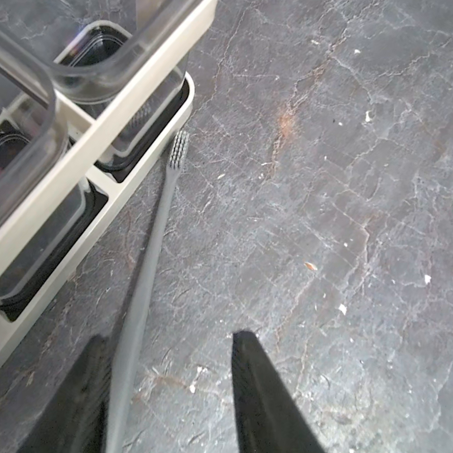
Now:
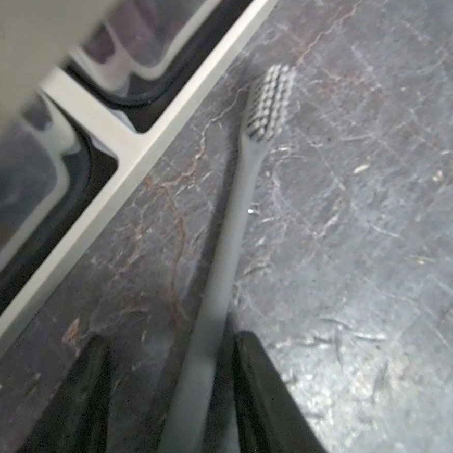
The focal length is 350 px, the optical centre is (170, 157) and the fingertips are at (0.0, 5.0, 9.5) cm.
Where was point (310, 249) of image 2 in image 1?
[197, 219]
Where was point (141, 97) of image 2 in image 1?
[119, 166]
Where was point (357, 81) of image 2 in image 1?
[216, 132]
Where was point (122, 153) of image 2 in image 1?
[110, 193]
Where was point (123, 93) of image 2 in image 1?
[110, 164]
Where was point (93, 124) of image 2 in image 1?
[97, 180]
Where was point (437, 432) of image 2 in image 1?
[270, 307]
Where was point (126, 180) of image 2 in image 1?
[112, 207]
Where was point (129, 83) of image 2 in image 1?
[113, 159]
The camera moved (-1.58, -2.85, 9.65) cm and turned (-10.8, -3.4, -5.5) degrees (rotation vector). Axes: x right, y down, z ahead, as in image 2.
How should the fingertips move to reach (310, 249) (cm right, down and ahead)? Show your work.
In image 1: (197, 219)
Lens distortion: small
With the camera's turn undone = (197, 219) rotated by (10.8, 3.4, 5.5) degrees = (215, 156)
Parallax in x = 215 - 310 = -95 px
Pixels from centre = 215 - 170 = 45 px
Depth = (focal length · move right - pixels from centre · move ahead) / parallax = (350 · (-1.58) - 45 · 9.65) / (-95) = (-553 - 434.25) / (-95) = -987.25 / (-95) = 10.4 cm
Right of the camera ≈ 4.2 cm
Down from the camera ≈ 2.5 cm
From the fingertips = (right, down, depth) - fingertips = (4.2, 2.5, 10.4) - (0.0, 5.0, 9.5) = (4.2, -2.5, 0.9) cm
Between the fingers? no
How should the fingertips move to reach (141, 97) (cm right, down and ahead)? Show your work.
In image 1: (119, 166)
Lens distortion: small, but non-square pixels can throw off triangulation
Depth ≈ 9.2 cm
Right of the camera = (x - centre x) · depth / focal length = (141 - 170) · 9.2 / 350 = -0.8 cm
Down from the camera = (y - centre y) · depth / focal length = (97 - 157) · 9.2 / 350 = -1.6 cm
From the fingertips = (right, down, depth) - fingertips = (-0.8, -1.6, 9.2) - (0.0, 5.0, 9.5) = (-0.8, -6.6, -0.3) cm
Between the fingers? no
